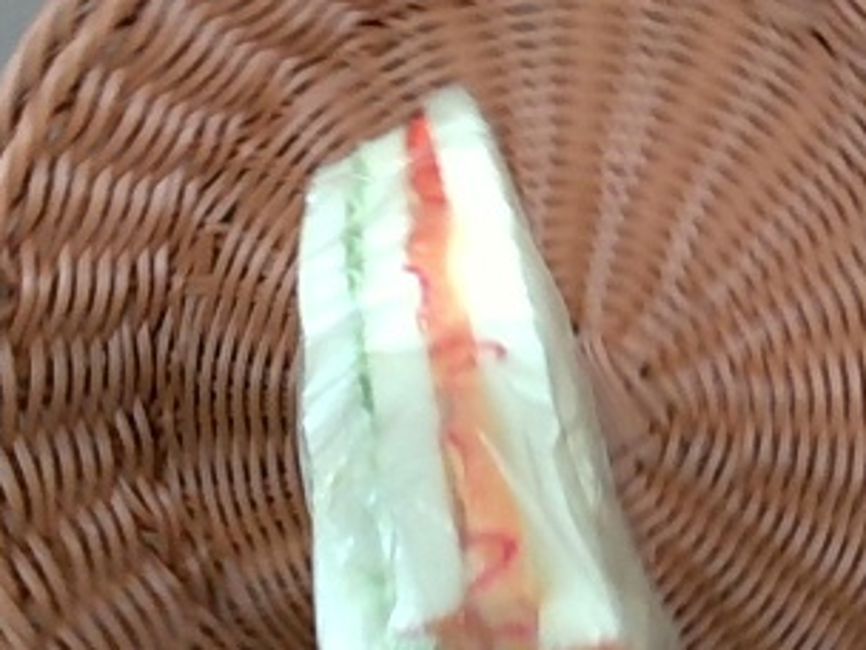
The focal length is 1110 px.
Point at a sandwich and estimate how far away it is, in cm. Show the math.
Pixel: (460, 463)
Edges: (304, 486), (590, 386)
Size in pixels = sqrt((590 - 304)^2 + (486 - 386)^2) = 303 px
Real size ≈ 5.5 cm
Depth = focal length * real size / size in pixels = 1110 * 5.5 / 303 = 20.1 cm
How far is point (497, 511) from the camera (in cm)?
18.2
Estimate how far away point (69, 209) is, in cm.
25.5
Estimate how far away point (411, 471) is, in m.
0.186
